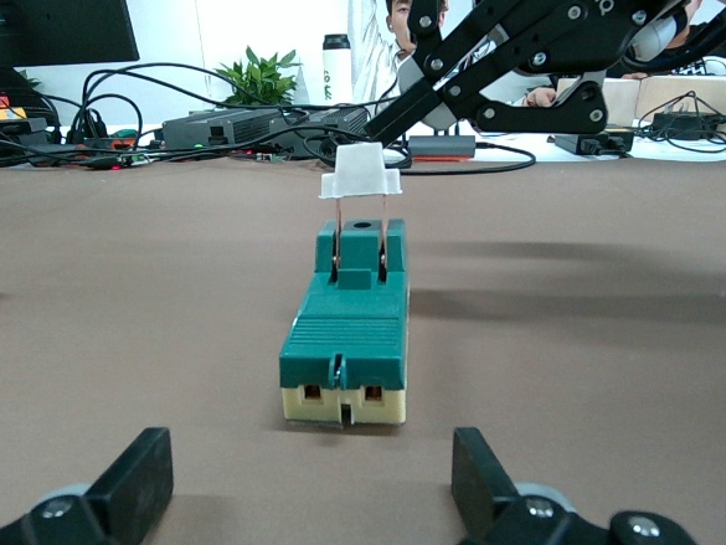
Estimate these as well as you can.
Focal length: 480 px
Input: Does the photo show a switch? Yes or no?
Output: Yes
